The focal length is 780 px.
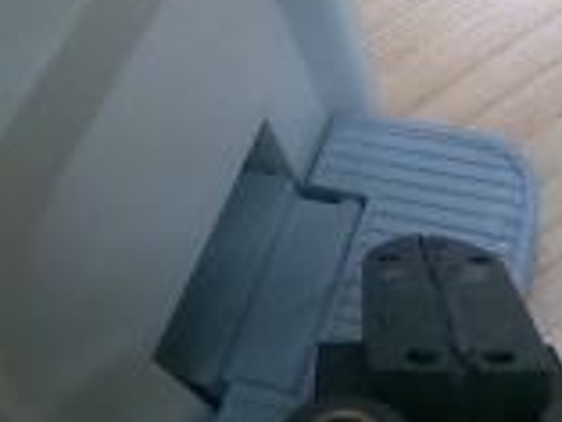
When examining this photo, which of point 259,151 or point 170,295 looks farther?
point 259,151

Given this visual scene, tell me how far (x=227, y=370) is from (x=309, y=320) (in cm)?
1.3

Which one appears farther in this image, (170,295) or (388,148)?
(388,148)

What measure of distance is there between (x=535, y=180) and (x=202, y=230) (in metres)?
0.057

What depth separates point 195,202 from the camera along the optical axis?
101 millimetres

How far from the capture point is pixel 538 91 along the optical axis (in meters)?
0.148

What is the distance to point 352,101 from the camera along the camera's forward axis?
0.140 meters

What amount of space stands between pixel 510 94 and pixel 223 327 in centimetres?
7.6

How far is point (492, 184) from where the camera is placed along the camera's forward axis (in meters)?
0.120

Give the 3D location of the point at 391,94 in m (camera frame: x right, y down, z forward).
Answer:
(0.023, -0.024, 0.161)

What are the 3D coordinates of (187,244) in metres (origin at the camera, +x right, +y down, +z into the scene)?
(-0.011, 0.004, 0.096)

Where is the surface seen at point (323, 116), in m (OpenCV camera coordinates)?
(0.008, -0.016, 0.138)

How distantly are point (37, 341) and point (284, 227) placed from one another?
0.176ft

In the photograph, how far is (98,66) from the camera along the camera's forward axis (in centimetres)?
8.2

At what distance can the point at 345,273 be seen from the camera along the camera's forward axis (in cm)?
10.9

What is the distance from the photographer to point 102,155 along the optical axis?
0.283ft

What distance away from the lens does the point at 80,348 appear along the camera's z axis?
0.091 m

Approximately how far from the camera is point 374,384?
7.6 cm

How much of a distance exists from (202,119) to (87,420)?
4.0 centimetres

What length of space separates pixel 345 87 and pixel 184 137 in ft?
0.151
